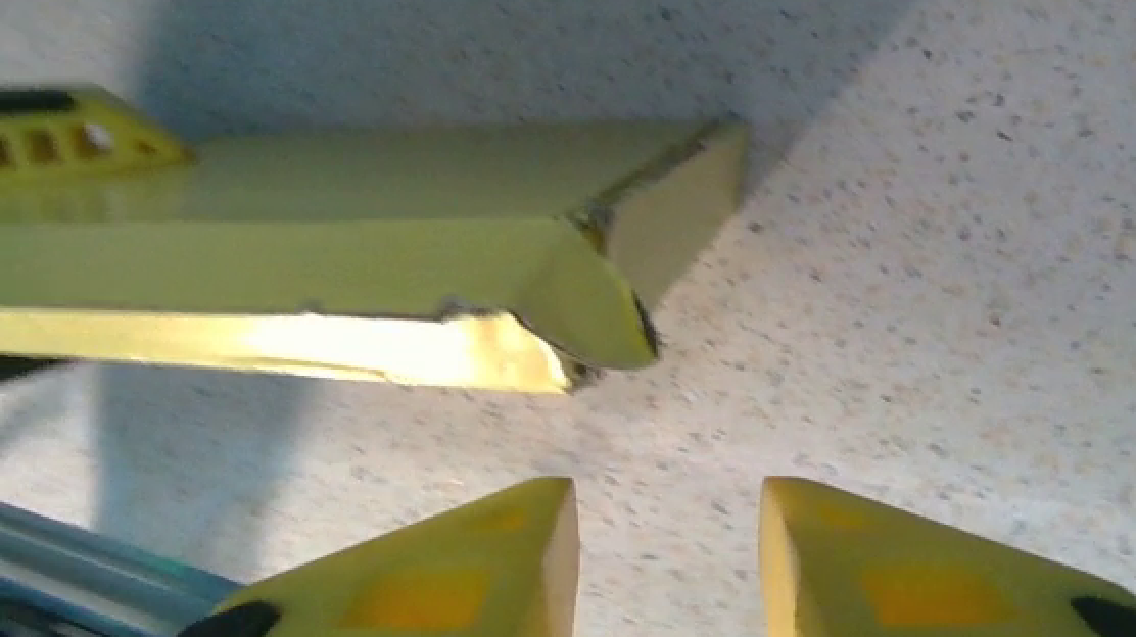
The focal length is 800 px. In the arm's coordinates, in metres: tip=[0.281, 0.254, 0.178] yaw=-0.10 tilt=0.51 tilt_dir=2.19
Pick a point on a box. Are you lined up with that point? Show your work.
Box: at (409, 243)
Going straight down, the gripper lands at: (849, 289)
Gap right in the picture ≈ -0.056 m
Gap up in the picture ≈ 0.028 m
Picture right, in the arm's axes = (cos(yaw), sin(yaw)) = (cos(-0.10), sin(-0.10)) = (0.995, -0.100)
Picture up, in the arm's axes = (-sin(yaw), cos(yaw)) = (0.100, 0.995)
Move = gap right * picture right + gap up * picture up = -0.056 * (0.995, -0.100) + 0.028 * (0.100, 0.995) = (-0.053, 0.033) m
Goal = tip + move = (0.281, 0.254) + (-0.053, 0.033) = (0.228, 0.287) m
Distance to move = sqrt((-0.053)^2 + 0.033^2) = 0.062 m
Lined up (within 0.02 m)? 0.062 >= 0.02, so no
